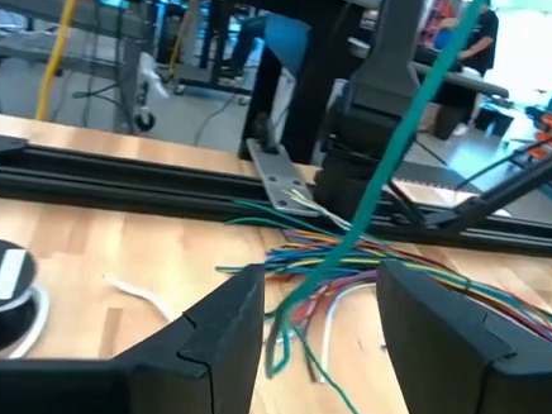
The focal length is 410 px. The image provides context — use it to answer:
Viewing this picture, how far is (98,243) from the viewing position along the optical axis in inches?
13.04

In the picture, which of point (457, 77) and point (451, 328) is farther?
point (457, 77)

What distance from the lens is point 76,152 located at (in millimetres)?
411

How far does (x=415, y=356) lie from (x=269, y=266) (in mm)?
270

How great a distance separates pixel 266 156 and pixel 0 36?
2011mm

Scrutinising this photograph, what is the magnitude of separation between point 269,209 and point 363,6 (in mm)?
454

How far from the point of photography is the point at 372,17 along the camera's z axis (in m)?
0.692

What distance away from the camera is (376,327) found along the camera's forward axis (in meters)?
0.329

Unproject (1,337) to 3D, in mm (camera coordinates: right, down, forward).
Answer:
(-152, 72, 229)

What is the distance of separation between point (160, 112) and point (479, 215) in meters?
2.568

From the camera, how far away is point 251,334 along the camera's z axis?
8.7cm

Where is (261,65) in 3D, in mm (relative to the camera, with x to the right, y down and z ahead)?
(-43, -423, 1227)

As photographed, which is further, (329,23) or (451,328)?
(329,23)

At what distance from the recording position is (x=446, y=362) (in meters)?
0.071

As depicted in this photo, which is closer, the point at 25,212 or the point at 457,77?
the point at 25,212

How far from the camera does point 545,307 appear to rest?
1.406 feet

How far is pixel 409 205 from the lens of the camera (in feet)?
1.544
